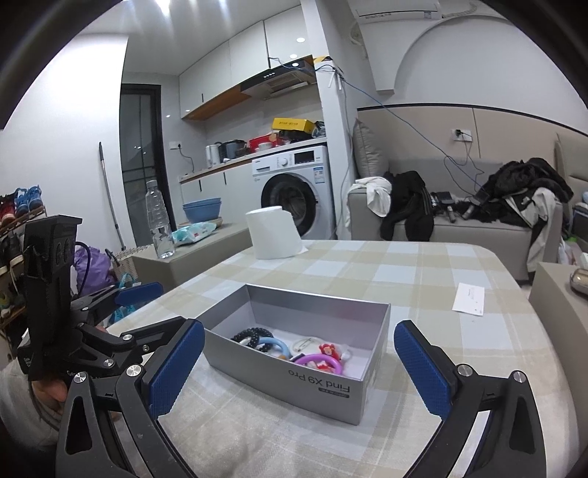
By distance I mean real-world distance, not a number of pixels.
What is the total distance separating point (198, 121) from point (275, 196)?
176.9cm

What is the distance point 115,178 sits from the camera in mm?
1120

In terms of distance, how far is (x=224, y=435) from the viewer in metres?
0.141

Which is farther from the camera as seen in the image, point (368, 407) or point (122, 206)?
point (122, 206)

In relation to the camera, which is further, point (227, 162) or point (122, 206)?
point (227, 162)

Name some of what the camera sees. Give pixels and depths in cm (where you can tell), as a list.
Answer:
- white paper roll (274,234): 54.9 cm
- red figure charm (328,349): 21.3 cm
- light blue ring (274,346)
- black bead bracelet (247,335)
- white card (469,299): 26.8 cm
- open grey box (323,390): 14.4 cm

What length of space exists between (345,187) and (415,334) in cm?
142.2

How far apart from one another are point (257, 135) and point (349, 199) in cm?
150.8

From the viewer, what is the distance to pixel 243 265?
545mm

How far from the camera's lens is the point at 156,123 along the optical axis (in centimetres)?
180.3

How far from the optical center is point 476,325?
0.701ft

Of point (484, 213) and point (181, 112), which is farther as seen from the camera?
point (181, 112)

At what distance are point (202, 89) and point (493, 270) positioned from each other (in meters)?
2.714

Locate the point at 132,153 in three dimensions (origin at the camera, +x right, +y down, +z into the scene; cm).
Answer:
(-171.7, -103.9, 165.9)

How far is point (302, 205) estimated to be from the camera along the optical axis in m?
1.555

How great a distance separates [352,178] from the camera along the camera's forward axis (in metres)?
1.417

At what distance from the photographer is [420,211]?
3.692 ft

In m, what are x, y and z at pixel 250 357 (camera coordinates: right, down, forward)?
(-0.042, 0.084, 0.170)
